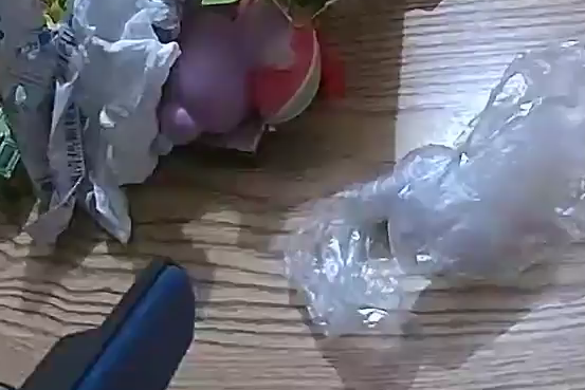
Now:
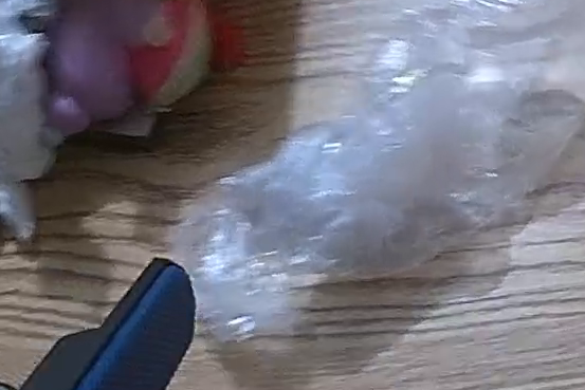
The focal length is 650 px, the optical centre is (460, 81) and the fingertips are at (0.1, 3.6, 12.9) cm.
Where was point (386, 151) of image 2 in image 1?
[507, 167]
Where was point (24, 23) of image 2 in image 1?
[156, 33]
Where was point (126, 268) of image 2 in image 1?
[226, 272]
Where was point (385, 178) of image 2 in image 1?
[505, 190]
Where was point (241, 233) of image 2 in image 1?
[353, 241]
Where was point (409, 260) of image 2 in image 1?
[510, 269]
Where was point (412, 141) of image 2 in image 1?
[528, 160]
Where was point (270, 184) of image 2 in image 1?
[401, 193]
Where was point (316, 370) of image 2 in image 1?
[419, 366]
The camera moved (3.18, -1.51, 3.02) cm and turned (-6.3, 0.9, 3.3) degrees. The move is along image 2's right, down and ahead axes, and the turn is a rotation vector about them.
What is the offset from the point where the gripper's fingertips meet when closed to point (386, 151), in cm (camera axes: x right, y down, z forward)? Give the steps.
In image 1: (507, 167)
Lens distortion: small
Corrected for the turn = (507, 167) rotated by (6.3, -0.9, -3.3) degrees = (499, 92)
Parallax in x = 499 − 386 = 113 px
Pixels from centre = 499 − 460 = 39 px
Depth = (focal length × move right − pixels from centre × move ahead) / parallax = (650 × 3.18 − 39 × 3.02) / 113 = (2067 − 117.78) / 113 = 1949.22 / 113 = 17.2 cm
Right of the camera = (x − centre x) × depth / focal length = (386 − 460) × 17.2 / 650 = -2.0 cm
Down from the camera = (y − centre y) × depth / focal length = (151 − 81) × 17.2 / 650 = 1.9 cm
Offset = (right, down, depth) − fingertips = (-2.0, 1.9, 17.2) − (0.1, 3.6, 12.9) = (-2.1, -1.7, 4.3) cm
Is that point where the fingertips would close? no
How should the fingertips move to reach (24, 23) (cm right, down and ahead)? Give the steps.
In image 1: (156, 33)
Lens distortion: too large to triangulate
Depth ≈ 17.9 cm
Right of the camera ≈ -14.4 cm
Down from the camera ≈ -1.9 cm
Offset = (right, down, depth) − fingertips = (-14.4, -1.9, 17.9) − (0.1, 3.6, 12.9) = (-14.5, -5.5, 5.0) cm
Is that point where the fingertips would close? no
